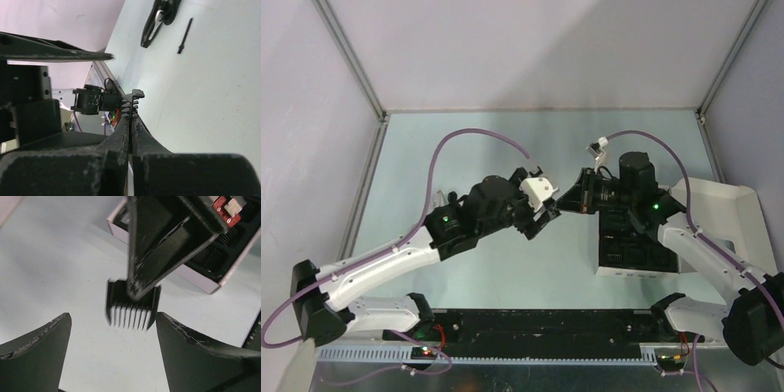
Prompt: What distance separates the spot at (19,233) from the spot at (57,277)?
1) 8.3 cm 2) 20.6 cm 3) 13.0 cm 4) 32.5 cm
Response: 2)

Prompt: From the camera's point of view, which is nearer: the spot at (125,376) or the spot at (189,233)?
1) the spot at (189,233) 2) the spot at (125,376)
Response: 1)

Prompt: camera to the spot at (57,277) distance pls
1) 43.5 cm 2) 21.6 cm
Response: 1)

Prompt: what is distance of the spot at (155,335) to the camera
1) 21.3 cm 2) 36.9 cm
Response: 2)

Prompt: Could you tell me how far apart the spot at (241,234) and the spot at (155,335) really are?
1) 120.2 cm 2) 25.2 cm 3) 55.1 cm 4) 262.3 cm
Response: 2)

Prompt: In this picture, how far from the camera is the spot at (19,233)?
1) 144.6 cm 2) 247.8 cm 3) 84.4 cm 4) 49.3 cm
Response: 4)

Prompt: Looking at this photo, what's the depth of the spot at (64,369)?
1) 9.2 cm 2) 18.4 cm 3) 37.1 cm 4) 74.7 cm
Response: 3)

